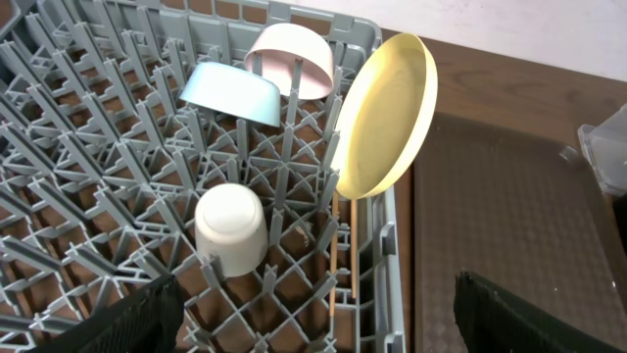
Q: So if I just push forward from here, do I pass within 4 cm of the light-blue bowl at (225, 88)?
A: No.
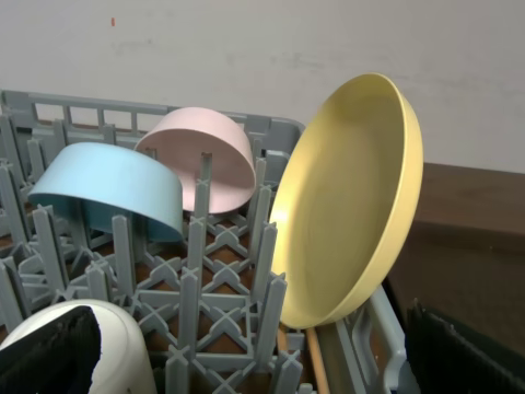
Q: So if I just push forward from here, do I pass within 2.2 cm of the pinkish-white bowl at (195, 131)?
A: No.
